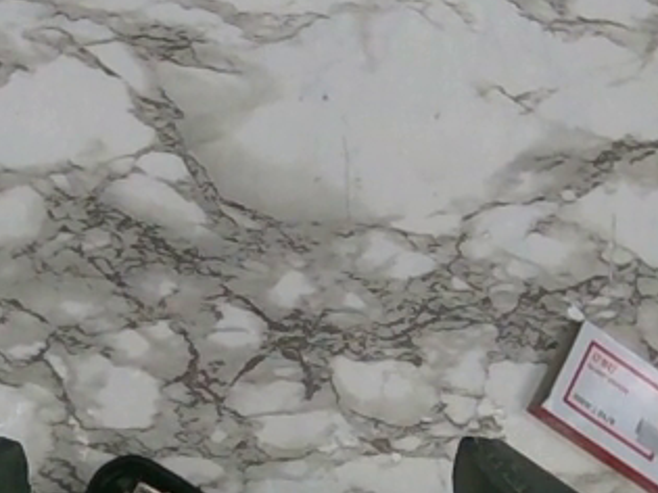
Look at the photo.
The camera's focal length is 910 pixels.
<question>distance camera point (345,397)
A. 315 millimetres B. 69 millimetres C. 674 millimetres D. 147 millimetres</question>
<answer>A</answer>
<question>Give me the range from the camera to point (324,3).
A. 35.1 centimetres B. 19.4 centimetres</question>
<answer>A</answer>
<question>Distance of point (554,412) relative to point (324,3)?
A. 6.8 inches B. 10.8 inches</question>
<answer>A</answer>
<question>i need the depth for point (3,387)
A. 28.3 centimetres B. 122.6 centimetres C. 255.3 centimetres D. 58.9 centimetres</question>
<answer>A</answer>
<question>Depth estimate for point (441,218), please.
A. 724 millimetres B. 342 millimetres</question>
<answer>B</answer>
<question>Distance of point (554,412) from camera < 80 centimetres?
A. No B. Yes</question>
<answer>B</answer>
